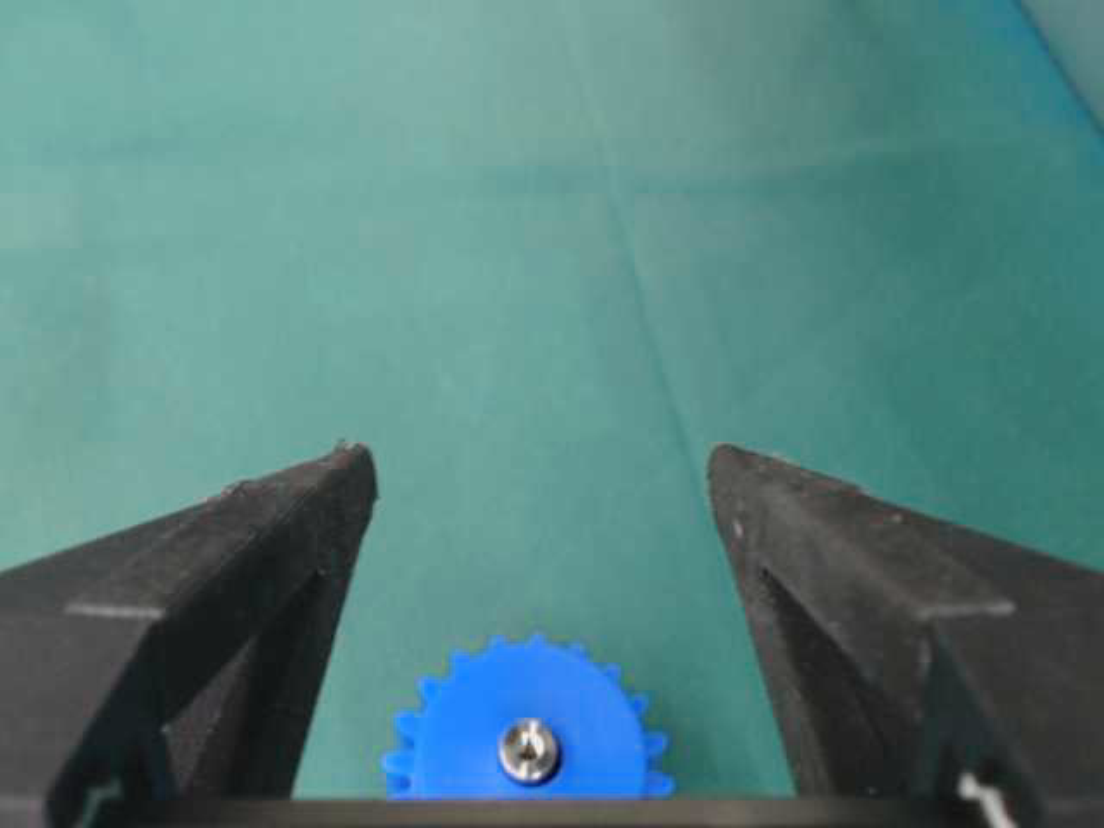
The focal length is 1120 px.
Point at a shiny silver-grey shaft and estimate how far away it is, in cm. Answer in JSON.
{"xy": [530, 749], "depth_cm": 23.4}
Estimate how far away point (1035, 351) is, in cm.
36.0
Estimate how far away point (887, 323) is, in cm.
36.2
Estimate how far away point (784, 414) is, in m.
0.34
